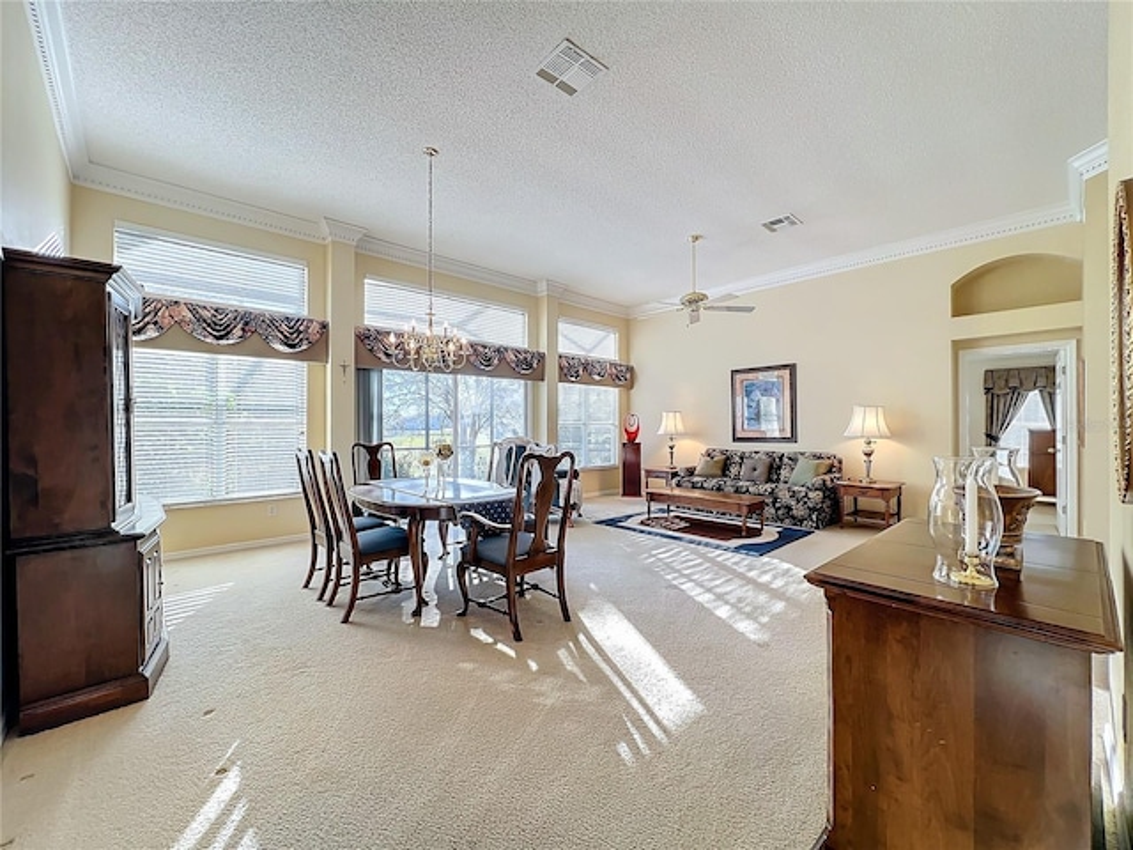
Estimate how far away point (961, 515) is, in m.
1.29
